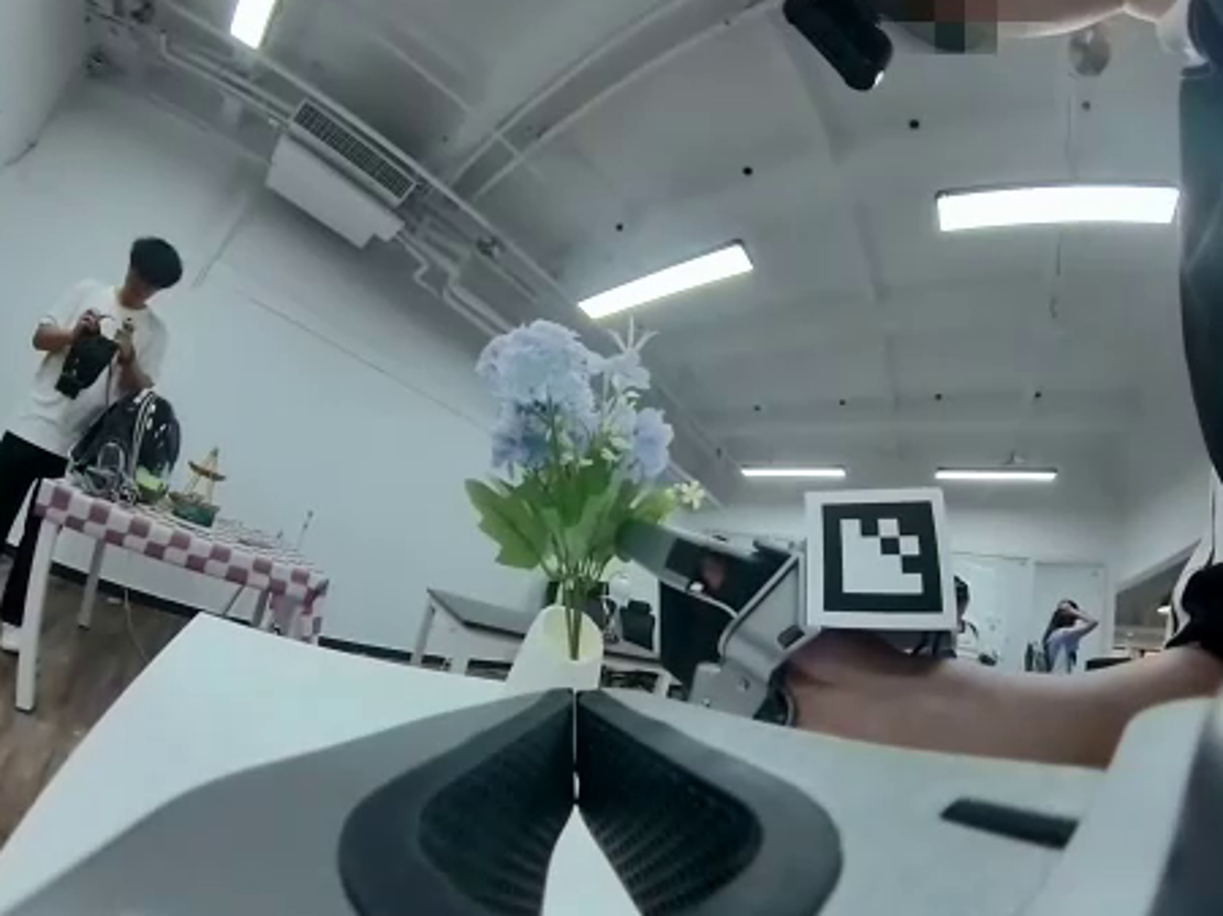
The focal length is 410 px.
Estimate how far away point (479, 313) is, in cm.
290.9
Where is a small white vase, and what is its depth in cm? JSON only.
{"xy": [555, 648], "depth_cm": 27.2}
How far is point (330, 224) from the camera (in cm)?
222.5
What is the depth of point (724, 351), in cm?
383.7
